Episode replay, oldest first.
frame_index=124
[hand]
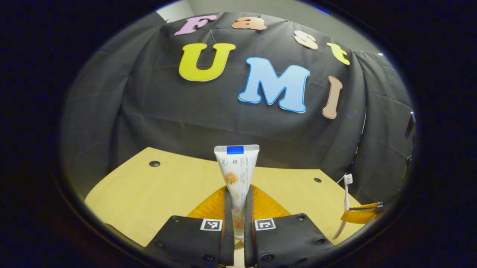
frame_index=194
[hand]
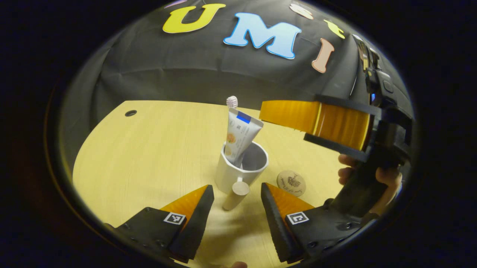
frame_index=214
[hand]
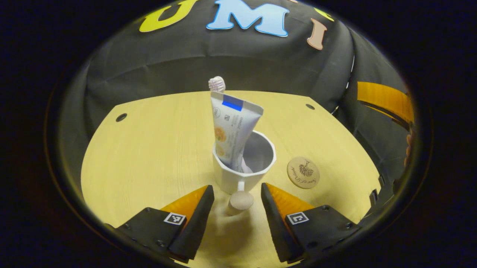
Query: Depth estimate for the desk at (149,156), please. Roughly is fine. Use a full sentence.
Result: Seen from the camera, the desk at (149,156) lies at a depth of 228 millimeters.
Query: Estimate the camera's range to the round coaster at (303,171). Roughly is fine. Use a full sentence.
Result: The round coaster at (303,171) is at a depth of 253 millimeters.
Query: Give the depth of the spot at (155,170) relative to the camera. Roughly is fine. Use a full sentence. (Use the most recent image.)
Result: The z-distance from the camera to the spot at (155,170) is 207 millimeters.
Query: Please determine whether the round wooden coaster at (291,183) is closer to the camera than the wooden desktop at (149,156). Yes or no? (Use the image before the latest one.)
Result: No
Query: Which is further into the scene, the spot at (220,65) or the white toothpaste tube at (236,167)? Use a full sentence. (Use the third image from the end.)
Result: Out of the spot at (220,65) and the white toothpaste tube at (236,167), the one further from the camera is the spot at (220,65).
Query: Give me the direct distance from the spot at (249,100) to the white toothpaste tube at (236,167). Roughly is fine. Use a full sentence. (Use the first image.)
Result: Between the spot at (249,100) and the white toothpaste tube at (236,167), the distance is 567 millimeters.
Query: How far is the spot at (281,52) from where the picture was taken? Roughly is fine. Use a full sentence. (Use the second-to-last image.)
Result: The spot at (281,52) appears at a camera distance of 459 millimeters.
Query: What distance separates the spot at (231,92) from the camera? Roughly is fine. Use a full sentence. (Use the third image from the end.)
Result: The spot at (231,92) is at a depth of 598 millimeters.
